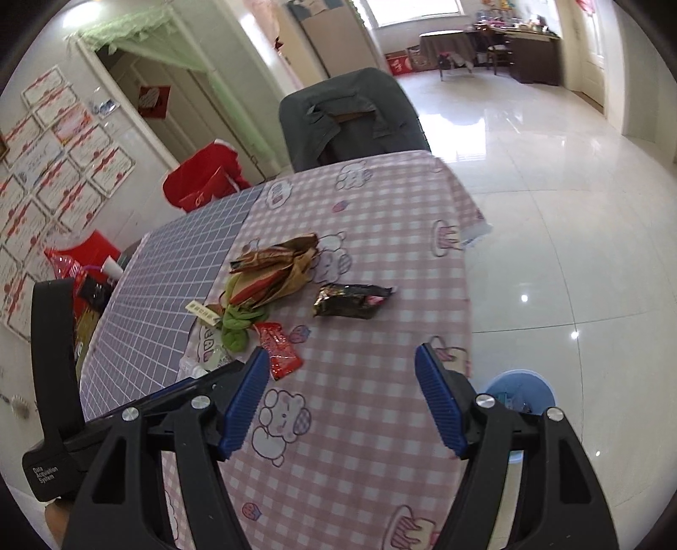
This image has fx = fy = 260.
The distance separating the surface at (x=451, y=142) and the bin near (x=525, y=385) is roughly 169.7 centimetres.
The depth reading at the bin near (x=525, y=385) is 54.1 centimetres.
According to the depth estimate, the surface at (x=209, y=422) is 6.7 centimetres from the camera.
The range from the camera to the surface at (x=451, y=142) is 157.3 centimetres.
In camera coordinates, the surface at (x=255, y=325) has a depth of 29.3 centimetres.
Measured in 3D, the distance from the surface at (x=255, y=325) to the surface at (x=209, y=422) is 23.3 centimetres.
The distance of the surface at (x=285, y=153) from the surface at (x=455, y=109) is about 165.9 centimetres.
